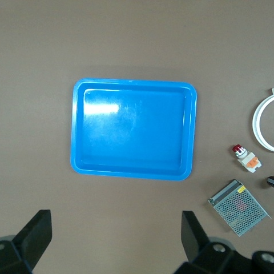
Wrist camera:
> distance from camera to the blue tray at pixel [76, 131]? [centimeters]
Close to 61.4 centimeters.
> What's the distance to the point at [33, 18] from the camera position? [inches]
Roughly 24.4 inches.
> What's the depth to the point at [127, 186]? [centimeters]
Roughly 64.0 centimeters from the viewpoint.
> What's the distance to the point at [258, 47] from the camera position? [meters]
It's 0.610 meters away.
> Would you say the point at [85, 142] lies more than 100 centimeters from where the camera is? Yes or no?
no
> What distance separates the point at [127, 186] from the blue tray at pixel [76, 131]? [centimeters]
That's roughly 21.6 centimeters.
